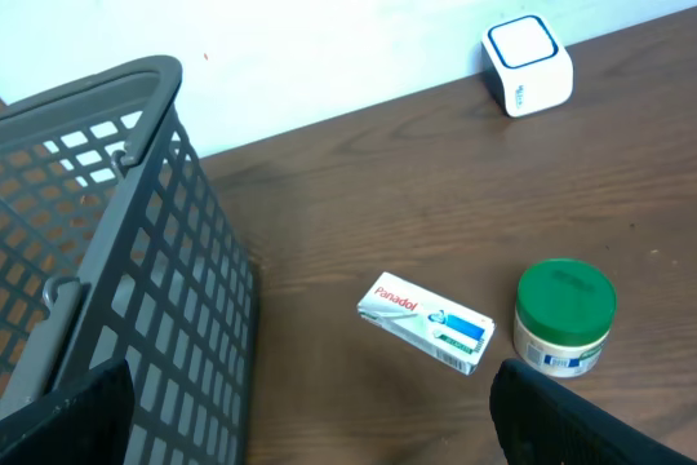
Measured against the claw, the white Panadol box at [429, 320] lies right.
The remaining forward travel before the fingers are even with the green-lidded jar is 18.7 cm.
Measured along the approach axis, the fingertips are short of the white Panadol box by 24.3 cm.
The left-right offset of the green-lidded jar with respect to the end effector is 18.9 cm to the right.
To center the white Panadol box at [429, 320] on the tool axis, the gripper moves 10.8 cm to the right and 17.3 cm down.
